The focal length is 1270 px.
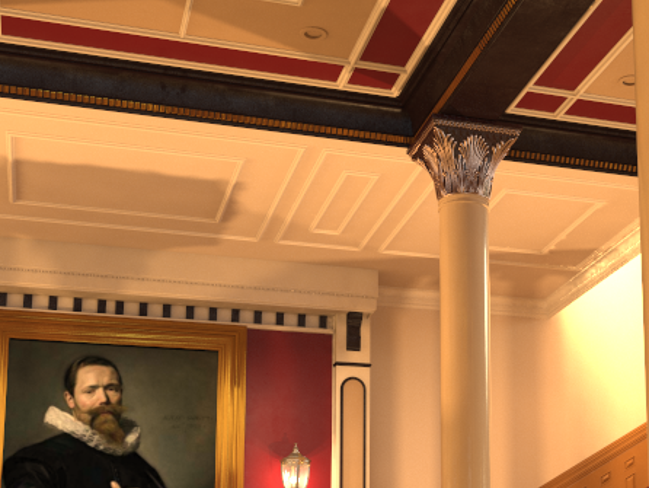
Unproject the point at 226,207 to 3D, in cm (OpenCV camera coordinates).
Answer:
(-87, -30, 1203)

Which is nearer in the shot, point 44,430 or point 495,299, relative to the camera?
point 44,430

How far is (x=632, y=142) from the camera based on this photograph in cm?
993

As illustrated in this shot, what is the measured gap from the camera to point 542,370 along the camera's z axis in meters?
14.4

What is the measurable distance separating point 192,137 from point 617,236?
437 cm

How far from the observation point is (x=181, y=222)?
12.4m

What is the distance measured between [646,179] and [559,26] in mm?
2226

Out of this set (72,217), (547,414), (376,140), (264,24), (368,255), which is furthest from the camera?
(547,414)

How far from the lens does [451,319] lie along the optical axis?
346 inches

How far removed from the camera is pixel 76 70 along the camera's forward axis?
30.0ft

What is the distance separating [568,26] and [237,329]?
21.4 ft

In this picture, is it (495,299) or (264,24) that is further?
(495,299)

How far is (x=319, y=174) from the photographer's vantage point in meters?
11.2

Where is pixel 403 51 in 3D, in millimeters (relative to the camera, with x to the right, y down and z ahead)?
(533, -1277, 8877)

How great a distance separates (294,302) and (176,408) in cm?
159

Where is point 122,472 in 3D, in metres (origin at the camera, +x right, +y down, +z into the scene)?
(-1.94, 2.26, 12.81)

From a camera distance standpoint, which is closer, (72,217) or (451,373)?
(451,373)

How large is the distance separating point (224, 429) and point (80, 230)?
2.37 m

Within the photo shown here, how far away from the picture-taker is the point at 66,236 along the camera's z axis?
12900 mm

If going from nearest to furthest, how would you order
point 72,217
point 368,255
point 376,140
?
1. point 376,140
2. point 72,217
3. point 368,255

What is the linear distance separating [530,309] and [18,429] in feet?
18.6

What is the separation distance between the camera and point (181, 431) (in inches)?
514

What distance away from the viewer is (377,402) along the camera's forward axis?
13.8 meters
